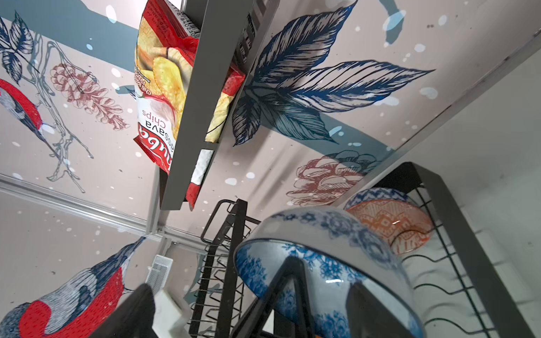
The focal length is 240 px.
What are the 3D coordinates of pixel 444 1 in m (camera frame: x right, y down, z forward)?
(0.228, -0.209, 0.326)

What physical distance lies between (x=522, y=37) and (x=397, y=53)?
148 millimetres

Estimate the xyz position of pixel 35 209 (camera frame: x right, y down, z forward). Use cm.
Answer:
(-74.1, 12.0, 68.9)

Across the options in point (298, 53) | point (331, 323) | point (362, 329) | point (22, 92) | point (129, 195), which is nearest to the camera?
point (362, 329)

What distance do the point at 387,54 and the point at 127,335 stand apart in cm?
43.8

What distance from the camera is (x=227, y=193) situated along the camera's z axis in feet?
2.210

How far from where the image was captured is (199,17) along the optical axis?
296 millimetres

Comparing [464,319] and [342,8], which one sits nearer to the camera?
[464,319]

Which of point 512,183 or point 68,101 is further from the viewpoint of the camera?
point 68,101

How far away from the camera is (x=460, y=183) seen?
346 millimetres

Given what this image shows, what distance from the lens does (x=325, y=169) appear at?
56.8 cm

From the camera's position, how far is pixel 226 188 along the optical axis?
65.7 cm

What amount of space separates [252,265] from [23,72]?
24.23 inches

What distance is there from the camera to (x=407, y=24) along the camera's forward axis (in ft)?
1.146

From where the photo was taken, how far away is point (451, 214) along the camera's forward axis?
294 millimetres

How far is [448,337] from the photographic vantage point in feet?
0.992

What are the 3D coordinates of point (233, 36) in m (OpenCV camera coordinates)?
(-0.035, -0.116, 0.215)

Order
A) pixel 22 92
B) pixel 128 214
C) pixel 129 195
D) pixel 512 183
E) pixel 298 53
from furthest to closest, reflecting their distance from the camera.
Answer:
pixel 128 214 > pixel 129 195 > pixel 22 92 > pixel 298 53 > pixel 512 183

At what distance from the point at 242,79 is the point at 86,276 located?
0.773 m

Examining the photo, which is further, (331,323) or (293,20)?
(293,20)

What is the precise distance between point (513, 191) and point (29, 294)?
1014mm

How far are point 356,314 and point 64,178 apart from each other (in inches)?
34.49

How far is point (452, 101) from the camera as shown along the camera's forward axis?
41.2cm
